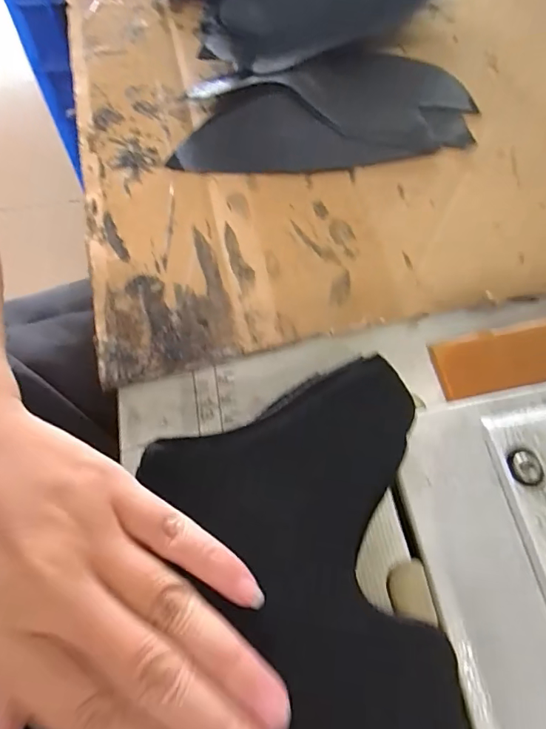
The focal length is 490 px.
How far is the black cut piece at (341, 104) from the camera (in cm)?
28.9
